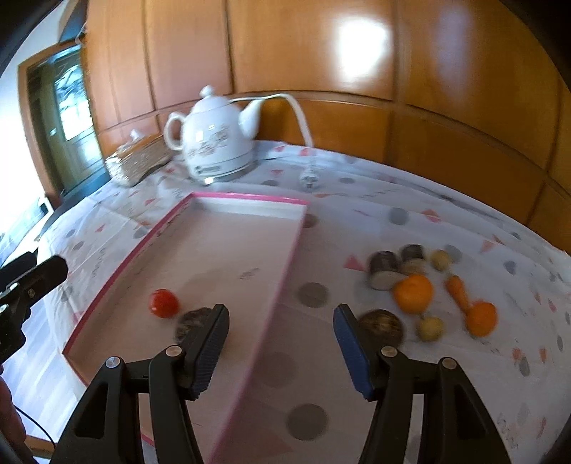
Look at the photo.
Prompt: Out of the point at column 263, row 423 and the point at column 330, row 119, which is closer in? Tell me briefly.
Response: I'd say the point at column 263, row 423.

Prompt: How far does the camera sit from the point at column 233, row 166? Report lengths in cm. Tell me briefly.
Response: That's 40.1 centimetres.

Prompt: Judge whether the point at column 297, row 385 lies more than 20 centimetres away from the camera. Reply YES or NO.
Response: NO

Prompt: I want the one farther from the camera, the point at column 266, row 270 or the point at column 413, row 358. Tell me briefly.
Response: Probably the point at column 266, row 270.

Prompt: In this picture, how far from the camera is the point at column 267, row 367? Report lengths in cm. Tell me briefly.
Response: It's 15.9 centimetres away.

Prompt: What's the straight distance from the point at column 263, row 423 over to the point at column 266, row 270? Report lengths in cm. Tell me briefly.
Response: Estimated: 15.1 centimetres.

Prompt: Please give distance of the point at column 297, row 385 from the point at column 233, row 166. Report lengths in cm. Tell me briefly.
Response: Somewhere around 38.4 centimetres.

